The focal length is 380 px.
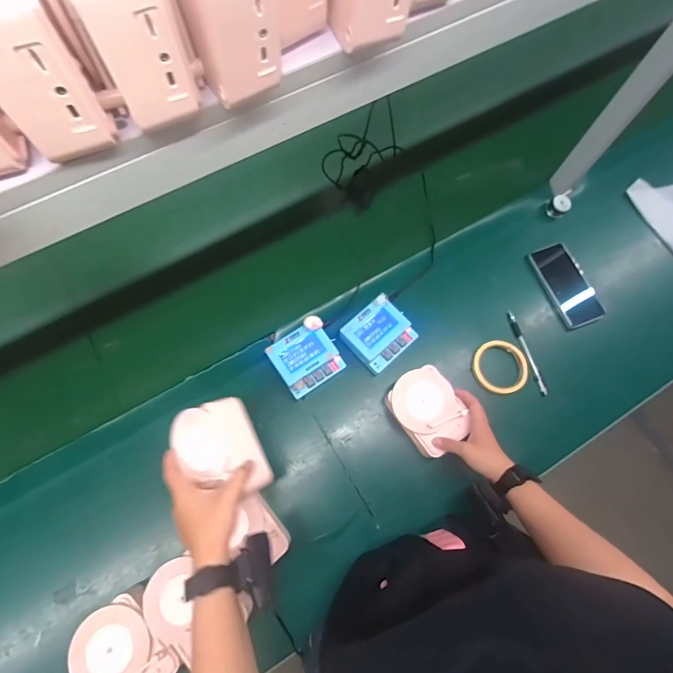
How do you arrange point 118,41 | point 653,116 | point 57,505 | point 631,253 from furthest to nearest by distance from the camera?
point 653,116, point 631,253, point 57,505, point 118,41

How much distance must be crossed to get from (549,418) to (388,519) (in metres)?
0.33

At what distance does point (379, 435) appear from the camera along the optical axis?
63.4cm

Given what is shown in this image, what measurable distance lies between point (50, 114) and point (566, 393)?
2.498ft

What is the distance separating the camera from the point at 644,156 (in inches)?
41.65

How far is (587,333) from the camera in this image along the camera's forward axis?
70.7 centimetres

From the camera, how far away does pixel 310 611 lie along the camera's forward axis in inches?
21.67

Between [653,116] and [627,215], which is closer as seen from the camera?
[627,215]

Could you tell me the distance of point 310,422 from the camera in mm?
645

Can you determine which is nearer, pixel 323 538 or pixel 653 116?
pixel 323 538

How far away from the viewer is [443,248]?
0.70 metres

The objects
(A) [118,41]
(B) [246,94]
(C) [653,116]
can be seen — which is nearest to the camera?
(A) [118,41]

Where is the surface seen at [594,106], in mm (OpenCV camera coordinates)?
(443, -395, 652)

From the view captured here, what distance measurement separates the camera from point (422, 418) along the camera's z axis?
599 mm

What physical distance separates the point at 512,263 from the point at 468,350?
18.7 cm

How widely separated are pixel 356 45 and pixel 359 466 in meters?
0.55

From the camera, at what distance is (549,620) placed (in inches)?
9.26

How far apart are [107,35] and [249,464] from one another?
413 millimetres

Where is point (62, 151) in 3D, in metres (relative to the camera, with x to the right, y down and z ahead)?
(-0.170, -0.115, 0.237)

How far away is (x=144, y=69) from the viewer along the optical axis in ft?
0.71

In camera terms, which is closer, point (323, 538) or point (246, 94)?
point (246, 94)

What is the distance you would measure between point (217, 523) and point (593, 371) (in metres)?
0.68

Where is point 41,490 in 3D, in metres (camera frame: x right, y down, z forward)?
(-0.504, 0.262, 0.649)
